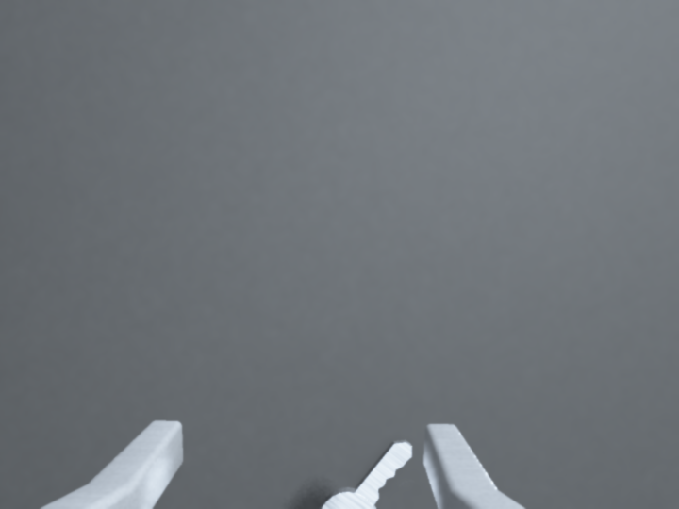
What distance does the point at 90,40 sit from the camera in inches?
5.73

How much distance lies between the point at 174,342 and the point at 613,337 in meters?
0.158

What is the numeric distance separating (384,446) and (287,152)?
4.39 inches

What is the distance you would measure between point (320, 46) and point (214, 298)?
0.095 meters

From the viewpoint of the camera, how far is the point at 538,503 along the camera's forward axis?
0.158 m

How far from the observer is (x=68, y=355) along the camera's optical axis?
5.99 inches

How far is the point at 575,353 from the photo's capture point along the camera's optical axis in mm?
155

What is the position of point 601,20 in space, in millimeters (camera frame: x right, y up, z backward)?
(90, 81, -148)

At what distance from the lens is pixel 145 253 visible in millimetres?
150

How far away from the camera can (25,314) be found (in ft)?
0.495

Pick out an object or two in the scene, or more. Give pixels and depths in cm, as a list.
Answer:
- key [371,481]: 15.4 cm

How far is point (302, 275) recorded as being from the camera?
152mm

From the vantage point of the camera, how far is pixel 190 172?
5.86 inches

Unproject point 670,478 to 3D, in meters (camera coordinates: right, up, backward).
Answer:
(0.123, -0.083, -0.159)

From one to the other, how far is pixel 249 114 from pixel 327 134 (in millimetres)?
28
